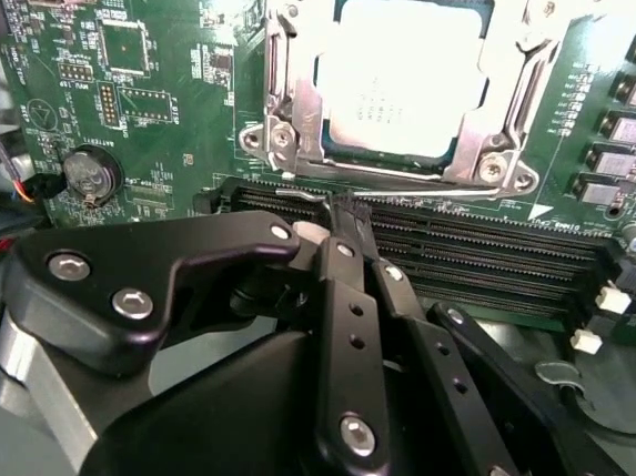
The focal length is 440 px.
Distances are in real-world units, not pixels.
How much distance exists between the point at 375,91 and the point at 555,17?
0.167 ft

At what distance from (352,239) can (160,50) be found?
90 mm

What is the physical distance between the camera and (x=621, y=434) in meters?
0.146

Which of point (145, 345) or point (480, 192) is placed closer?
point (145, 345)

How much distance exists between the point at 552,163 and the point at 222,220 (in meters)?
0.108

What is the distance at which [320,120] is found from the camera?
0.142m

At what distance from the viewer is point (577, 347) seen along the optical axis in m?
0.158

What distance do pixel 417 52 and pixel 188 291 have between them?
3.59 inches

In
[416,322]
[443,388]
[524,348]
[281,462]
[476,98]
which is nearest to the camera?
[281,462]

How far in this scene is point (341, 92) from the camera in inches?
5.35

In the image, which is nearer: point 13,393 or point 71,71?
point 13,393

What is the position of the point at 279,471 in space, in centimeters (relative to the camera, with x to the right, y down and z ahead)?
(-0.6, 3.3, 6.2)

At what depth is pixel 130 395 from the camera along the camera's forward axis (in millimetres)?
69

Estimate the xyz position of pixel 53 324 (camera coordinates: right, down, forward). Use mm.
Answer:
(-42, 14, 69)

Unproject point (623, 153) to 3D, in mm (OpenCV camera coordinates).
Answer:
(91, -25, 132)

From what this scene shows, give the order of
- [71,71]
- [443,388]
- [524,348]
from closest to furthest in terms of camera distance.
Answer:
[443,388] < [71,71] < [524,348]

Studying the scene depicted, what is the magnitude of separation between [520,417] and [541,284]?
0.081 m

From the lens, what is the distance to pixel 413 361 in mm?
96

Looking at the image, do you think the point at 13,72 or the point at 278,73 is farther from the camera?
the point at 13,72

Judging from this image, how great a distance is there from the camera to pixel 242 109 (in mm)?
152

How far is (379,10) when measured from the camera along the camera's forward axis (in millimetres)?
122

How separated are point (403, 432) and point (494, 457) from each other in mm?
15

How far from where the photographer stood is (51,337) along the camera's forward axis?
7.0cm
